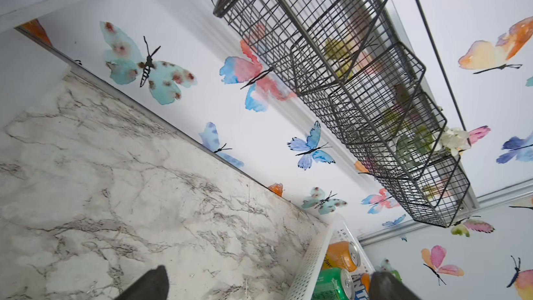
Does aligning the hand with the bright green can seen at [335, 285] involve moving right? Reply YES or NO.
YES
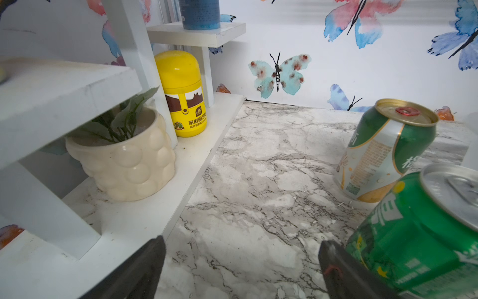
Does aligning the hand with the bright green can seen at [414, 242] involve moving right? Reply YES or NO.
YES
